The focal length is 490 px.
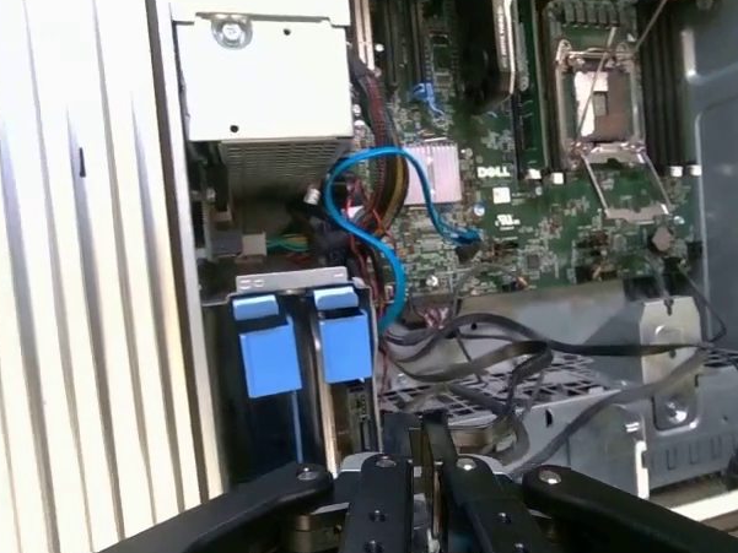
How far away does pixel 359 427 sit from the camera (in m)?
0.207

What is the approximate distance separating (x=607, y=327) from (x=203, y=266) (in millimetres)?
274

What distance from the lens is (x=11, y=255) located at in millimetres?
308

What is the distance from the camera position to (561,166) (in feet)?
1.217

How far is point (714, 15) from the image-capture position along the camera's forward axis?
389 mm

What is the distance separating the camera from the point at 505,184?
14.62 inches

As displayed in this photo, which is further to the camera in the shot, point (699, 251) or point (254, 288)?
point (699, 251)

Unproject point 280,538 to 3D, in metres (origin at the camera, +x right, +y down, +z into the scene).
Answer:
(-0.018, 0.054, 0.098)

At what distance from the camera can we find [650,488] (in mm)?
308

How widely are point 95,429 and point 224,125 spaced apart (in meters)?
0.248

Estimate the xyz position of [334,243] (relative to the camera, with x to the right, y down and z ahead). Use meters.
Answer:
(-0.019, -0.018, 0.269)

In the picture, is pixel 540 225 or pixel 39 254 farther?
pixel 540 225

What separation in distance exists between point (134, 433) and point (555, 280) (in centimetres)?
32.9

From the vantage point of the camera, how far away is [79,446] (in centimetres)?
31.8

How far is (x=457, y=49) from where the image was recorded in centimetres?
35.4

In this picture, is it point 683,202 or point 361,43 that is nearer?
point 361,43

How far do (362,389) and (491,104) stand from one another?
0.687 feet

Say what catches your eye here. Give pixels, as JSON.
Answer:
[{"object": "blue wire", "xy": [399, 281]}]
